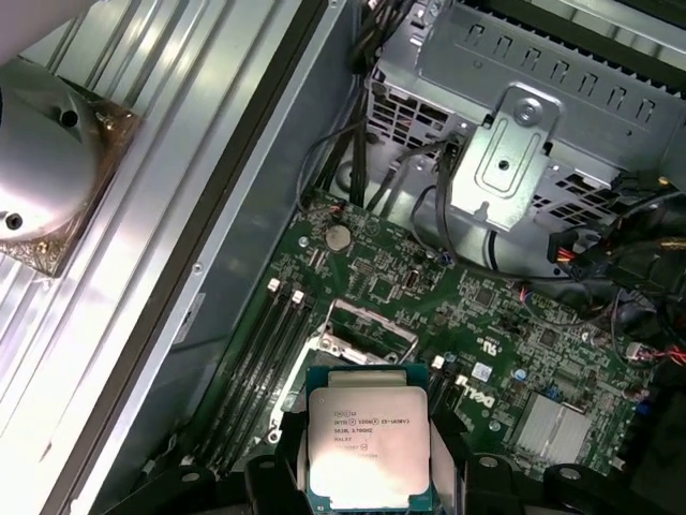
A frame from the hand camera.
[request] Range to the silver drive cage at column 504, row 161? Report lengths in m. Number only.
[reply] 0.257
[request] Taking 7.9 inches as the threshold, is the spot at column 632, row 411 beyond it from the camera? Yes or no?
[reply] Yes
